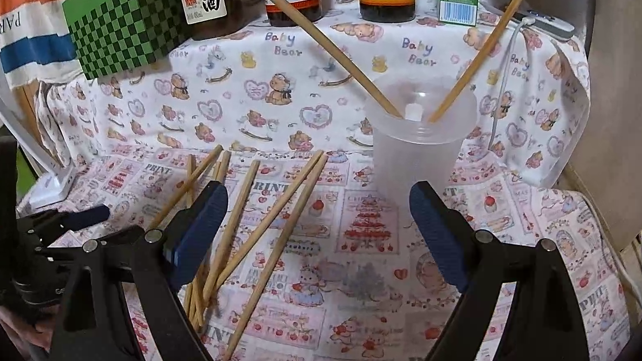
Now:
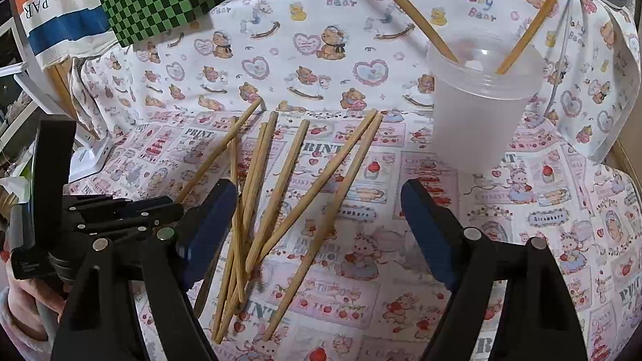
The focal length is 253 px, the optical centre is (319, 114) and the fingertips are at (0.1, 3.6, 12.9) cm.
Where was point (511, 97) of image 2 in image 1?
[443, 140]
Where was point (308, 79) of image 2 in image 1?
[258, 122]
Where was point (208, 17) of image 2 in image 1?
[167, 60]
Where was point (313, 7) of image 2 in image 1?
[262, 56]
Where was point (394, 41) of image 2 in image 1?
[337, 88]
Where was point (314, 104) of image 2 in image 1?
[264, 145]
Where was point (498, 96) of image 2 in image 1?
[431, 141]
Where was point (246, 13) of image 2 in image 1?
[202, 58]
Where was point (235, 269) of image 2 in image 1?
[194, 297]
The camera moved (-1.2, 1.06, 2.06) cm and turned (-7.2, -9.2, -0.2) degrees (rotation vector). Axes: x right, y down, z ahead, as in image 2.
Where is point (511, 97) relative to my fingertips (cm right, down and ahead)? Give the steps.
In image 1: (443, 140)
Lens distortion: too large to triangulate
Estimated depth ≈ 12.5 cm
Right of the camera ≈ 12.0 cm
Down from the camera ≈ -1.1 cm
From the fingertips = (right, down, depth) - fingertips = (12.0, -1.1, 12.5) - (0.1, 3.6, 12.9) = (11.9, -4.7, -0.4) cm
Between the fingers? no
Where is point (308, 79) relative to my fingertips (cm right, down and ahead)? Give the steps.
In image 1: (258, 122)
Lens distortion: too large to triangulate
Estimated depth ≈ 27.9 cm
Right of the camera = (x - centre x) · depth / focal length = (308 - 319) · 27.9 / 253 = -1.2 cm
Down from the camera = (y - centre y) · depth / focal length = (79 - 114) · 27.9 / 253 = -3.9 cm
From the fingertips = (right, down, depth) - fingertips = (-1.2, -3.9, 27.9) - (0.1, 3.6, 12.9) = (-1.3, -7.5, 15.0) cm
Between the fingers? no
